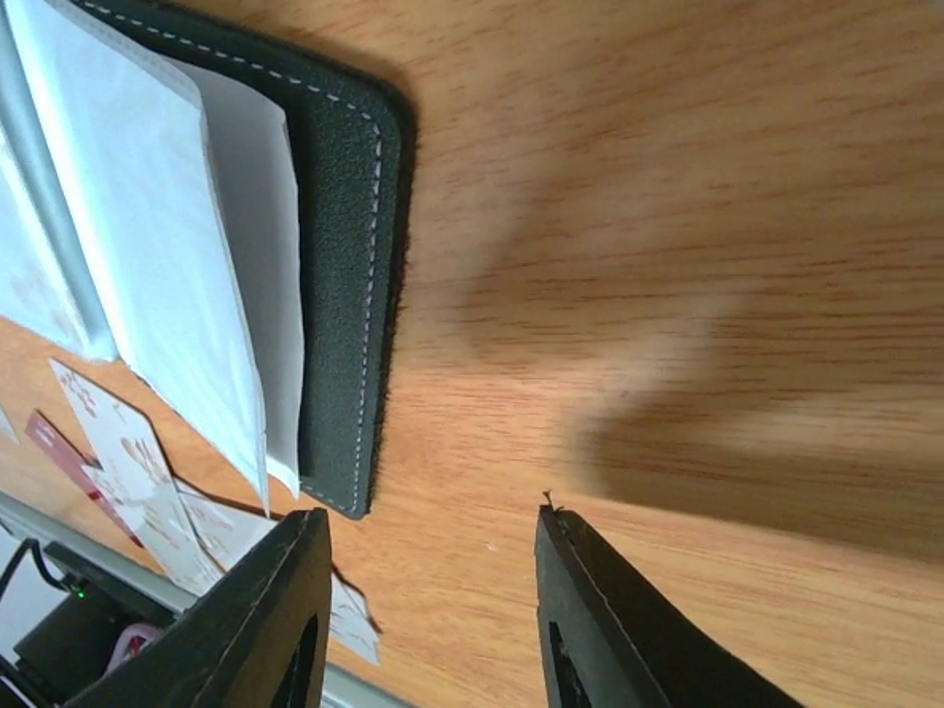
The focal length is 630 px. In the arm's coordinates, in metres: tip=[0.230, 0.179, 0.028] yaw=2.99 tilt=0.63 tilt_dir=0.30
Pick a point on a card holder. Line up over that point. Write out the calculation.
Card holder: at (350, 118)
Where the gripper would land: (496, 455)
Offset right in the picture ≈ -0.022 m
Offset up in the picture ≈ 0.056 m
Picture right, in the arm's axes = (cos(yaw), sin(yaw)) = (cos(2.99), sin(2.99)) = (-0.989, 0.151)
Picture up, in the arm's axes = (-sin(yaw), cos(yaw)) = (-0.151, -0.989)
Move = offset right × picture right + offset up × picture up = -0.022 × (-0.989, 0.151) + 0.056 × (-0.151, -0.989) = (0.013, -0.059) m
Target = tip + move = (0.230, 0.179) + (0.013, -0.059) = (0.243, 0.120) m
Distance to move = √(0.013² + (-0.059)²) = 0.060 m
Lined up before the move (within 0.02 m)? 0.060 ≥ 0.02, so no
